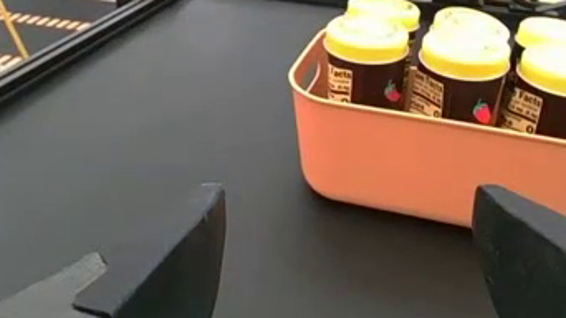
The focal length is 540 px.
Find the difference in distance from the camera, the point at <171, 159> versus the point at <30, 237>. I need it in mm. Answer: 72
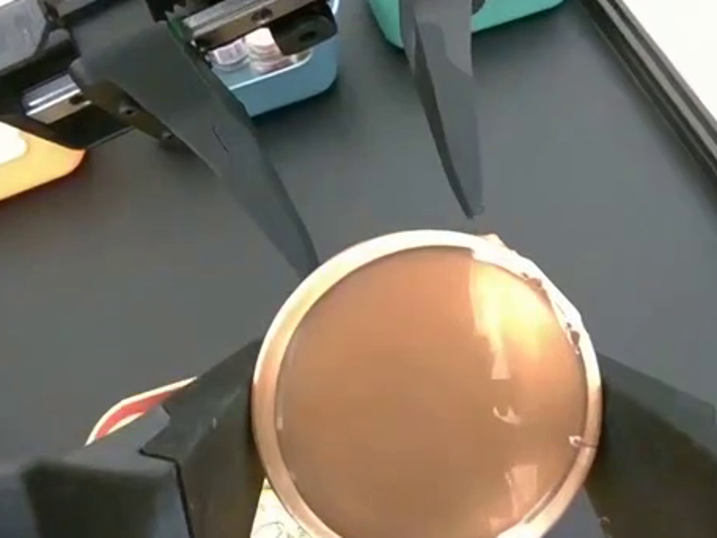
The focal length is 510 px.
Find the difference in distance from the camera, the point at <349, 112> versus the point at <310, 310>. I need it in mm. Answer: 372
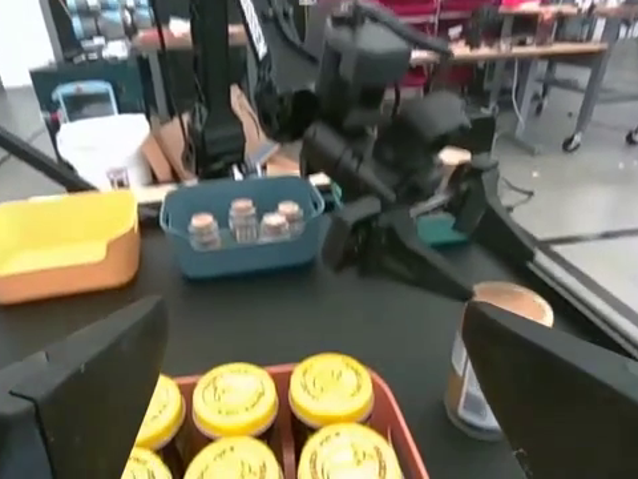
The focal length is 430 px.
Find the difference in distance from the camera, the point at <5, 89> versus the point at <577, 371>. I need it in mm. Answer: 4694
